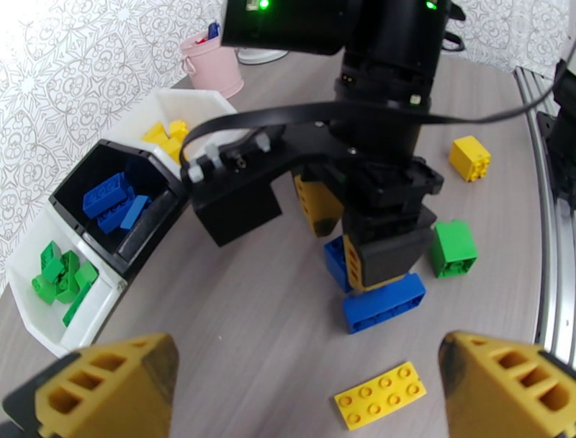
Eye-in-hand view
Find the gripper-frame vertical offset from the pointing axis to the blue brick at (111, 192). 4.0 centimetres down
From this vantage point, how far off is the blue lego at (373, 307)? 20.9 centimetres
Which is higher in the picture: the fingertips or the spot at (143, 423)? the fingertips
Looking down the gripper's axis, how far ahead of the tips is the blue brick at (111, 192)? 22.8 centimetres
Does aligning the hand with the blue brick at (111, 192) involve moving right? no
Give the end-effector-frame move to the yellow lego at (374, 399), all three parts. 5.1 centimetres to the right / 12.4 centimetres down / 4.0 centimetres forward
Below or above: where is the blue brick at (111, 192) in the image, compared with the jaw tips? above
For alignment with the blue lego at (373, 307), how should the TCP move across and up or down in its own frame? 5.0 centimetres to the right / 7.6 centimetres down
